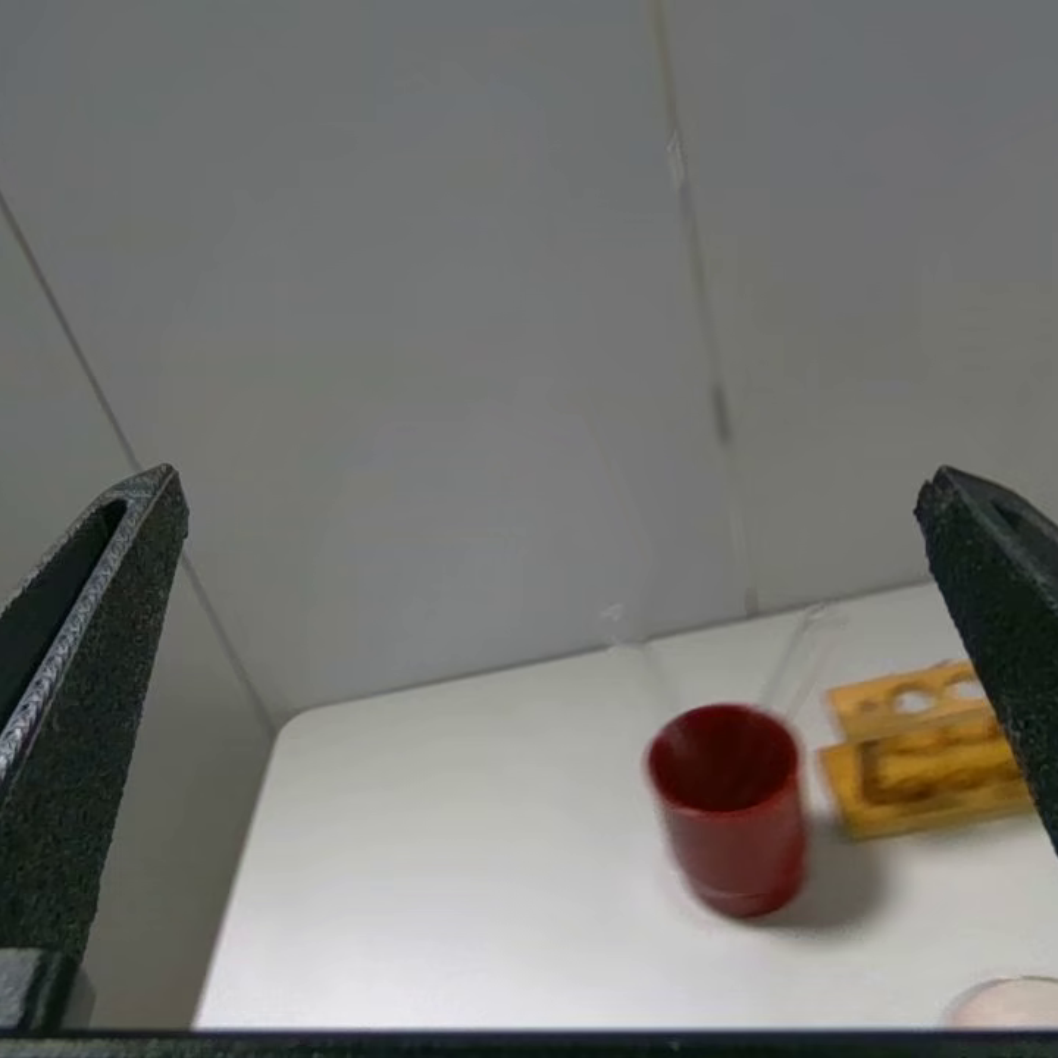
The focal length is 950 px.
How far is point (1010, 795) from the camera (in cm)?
51.0
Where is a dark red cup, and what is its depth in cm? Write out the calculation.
Pixel: (726, 754)
Endpoints: (706, 705), (770, 911)
Span in the image = √((770 − 706)² + (911 − 705)²) = 216 px
Real span ≈ 11.1 cm
Depth = focal length × real span / span in the image = 950 × 11.1 / 216 = 48.8 cm
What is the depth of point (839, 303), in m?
0.59
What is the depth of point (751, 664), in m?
0.66
